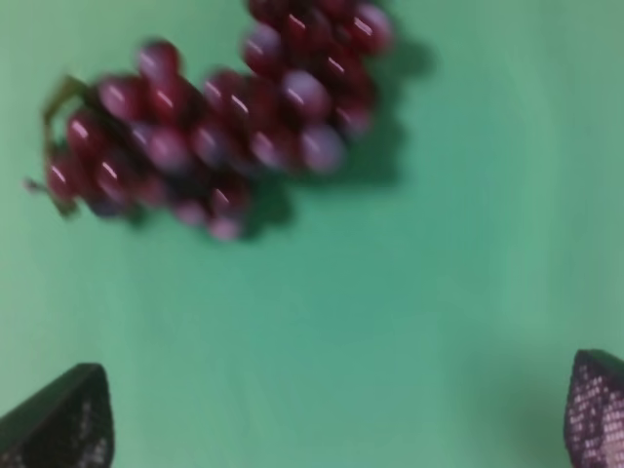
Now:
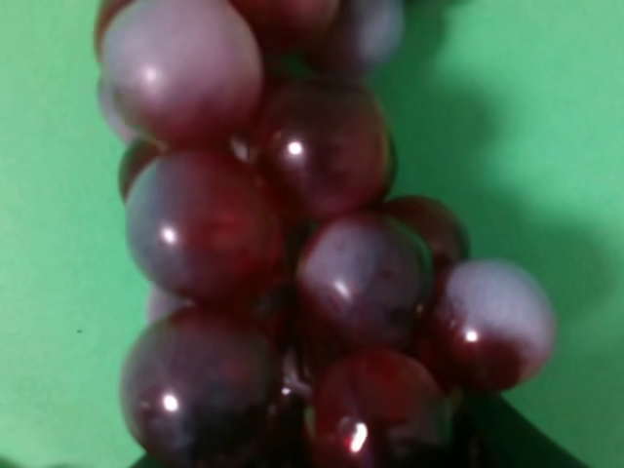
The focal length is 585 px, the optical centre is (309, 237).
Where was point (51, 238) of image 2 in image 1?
[184, 20]
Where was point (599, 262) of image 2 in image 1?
[395, 86]
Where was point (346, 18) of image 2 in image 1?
out of view
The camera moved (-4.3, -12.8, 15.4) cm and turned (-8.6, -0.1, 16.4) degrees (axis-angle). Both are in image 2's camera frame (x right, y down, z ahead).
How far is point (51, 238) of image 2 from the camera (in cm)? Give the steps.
Match in image 1: (184, 20)
Lens distortion: small
With the camera's turn undone = (184, 20) rotated by (8.6, 0.1, -16.4) degrees = (104, -37)
Disparity in y = -37 - 238 = -275 px
Pixels from centre = -37 - 237 = -274 px
Depth = (focal length × move down - pixels from centre × move ahead) / disparity = (585 × (-12.8) - (-274) × 15.4) / (-275) = (-7488 - (-4219.6)) / (-275) = -3268.4 / (-275) = 11.9 cm
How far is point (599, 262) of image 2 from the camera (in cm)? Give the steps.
Match in image 1: (395, 86)
Lens distortion: small
With the camera's turn undone = (395, 86) rotated by (8.6, 0.1, -16.4) degrees = (339, -31)
Disparity in y = -31 - 262 = -293 px
Pixels from centre = -31 - 237 = -268 px
Depth = (focal length × move down - pixels from centre × move ahead) / disparity = (585 × (-12.8) - (-268) × 15.4) / (-293) = (-7488 - (-4127.2)) / (-293) = -3360.8 / (-293) = 11.5 cm
